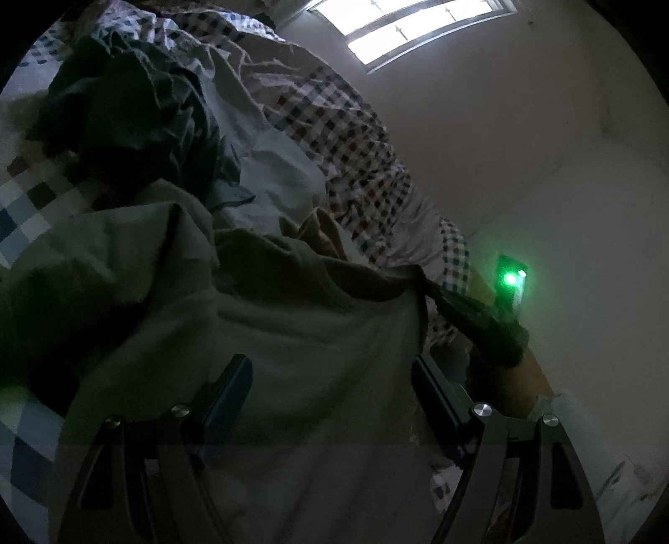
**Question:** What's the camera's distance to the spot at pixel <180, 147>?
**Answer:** Around 17.3 centimeters.

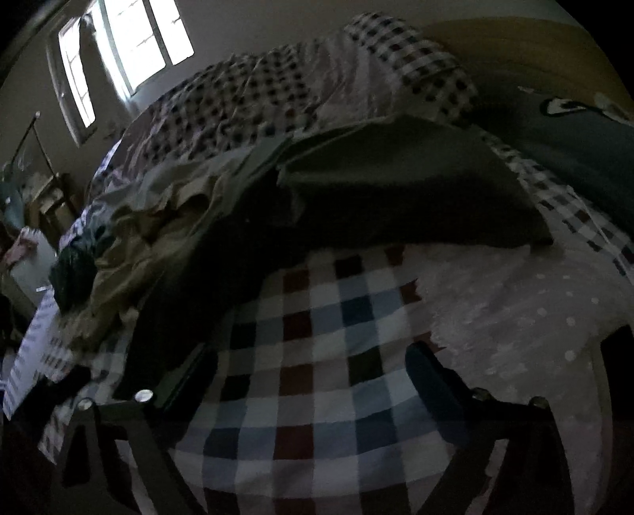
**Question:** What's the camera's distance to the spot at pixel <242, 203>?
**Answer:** Around 21.9 centimeters.

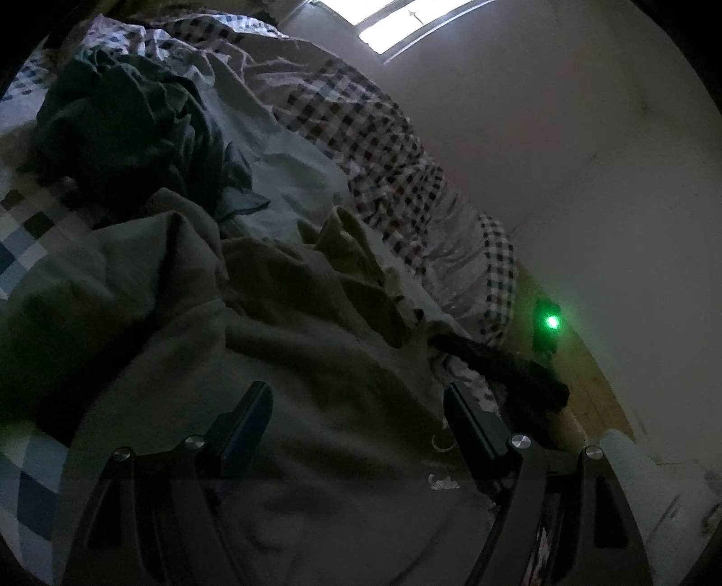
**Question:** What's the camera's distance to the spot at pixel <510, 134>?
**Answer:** Around 100.8 centimeters.

